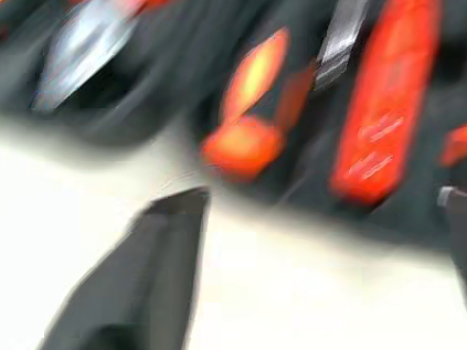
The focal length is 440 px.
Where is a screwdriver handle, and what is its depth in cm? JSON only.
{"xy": [263, 102], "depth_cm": 14.3}
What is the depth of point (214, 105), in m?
0.15
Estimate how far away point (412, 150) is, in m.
0.14
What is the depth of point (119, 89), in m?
0.15
